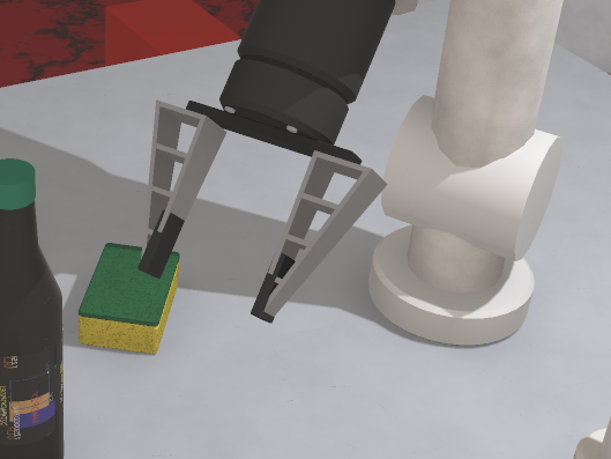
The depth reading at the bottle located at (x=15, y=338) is 75.1 cm.
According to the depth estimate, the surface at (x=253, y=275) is 105.1 cm from the camera.
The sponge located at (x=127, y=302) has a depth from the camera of 94.7 cm.
